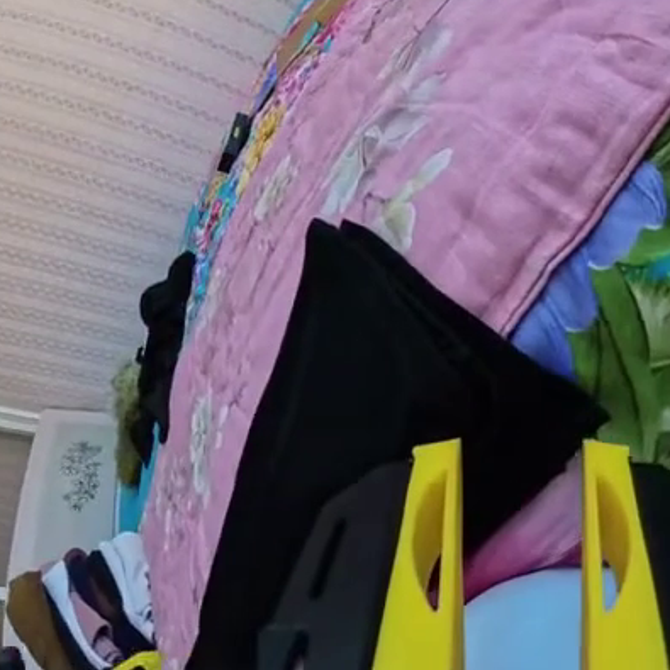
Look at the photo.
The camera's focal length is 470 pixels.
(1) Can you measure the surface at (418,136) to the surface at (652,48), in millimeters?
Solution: Around 177 mm.
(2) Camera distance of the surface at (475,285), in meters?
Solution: Roughly 0.206 m from the viewpoint.
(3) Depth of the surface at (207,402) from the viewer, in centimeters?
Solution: Roughly 70.3 cm.
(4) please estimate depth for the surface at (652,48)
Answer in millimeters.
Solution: 148 mm from the camera.
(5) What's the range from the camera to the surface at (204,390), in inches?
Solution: 30.2 in.
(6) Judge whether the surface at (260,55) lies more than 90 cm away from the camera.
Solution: Yes
